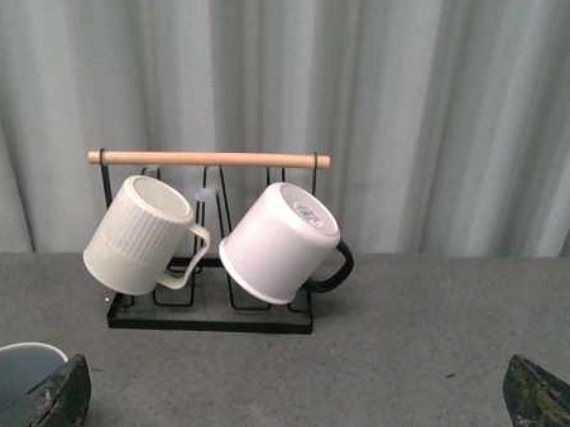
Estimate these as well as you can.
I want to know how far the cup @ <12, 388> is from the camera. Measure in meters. Estimated at 0.368 meters.
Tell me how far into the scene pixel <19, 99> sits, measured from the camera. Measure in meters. 0.601 meters.
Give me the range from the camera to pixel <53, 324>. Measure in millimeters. The depth is 537 millimeters.
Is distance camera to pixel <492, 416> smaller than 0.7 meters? Yes.
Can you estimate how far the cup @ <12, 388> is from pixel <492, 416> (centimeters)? Straight line: 41.2 centimeters.
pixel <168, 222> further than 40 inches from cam No.
